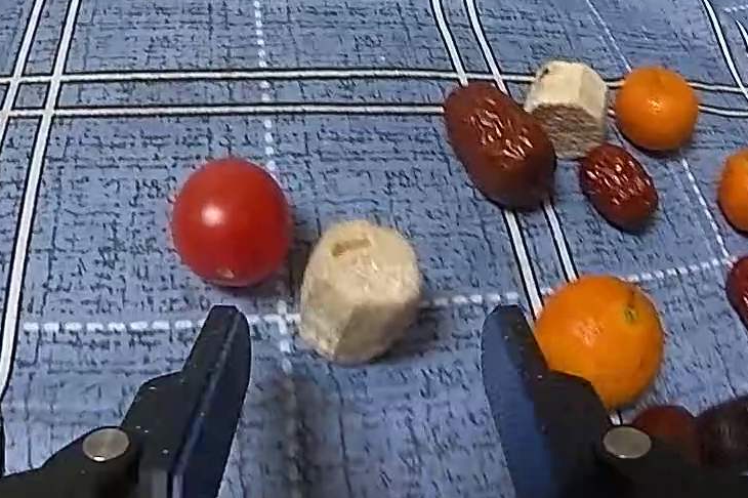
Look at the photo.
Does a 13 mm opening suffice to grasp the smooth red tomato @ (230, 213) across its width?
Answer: no
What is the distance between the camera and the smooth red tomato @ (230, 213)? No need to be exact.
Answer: 14 cm
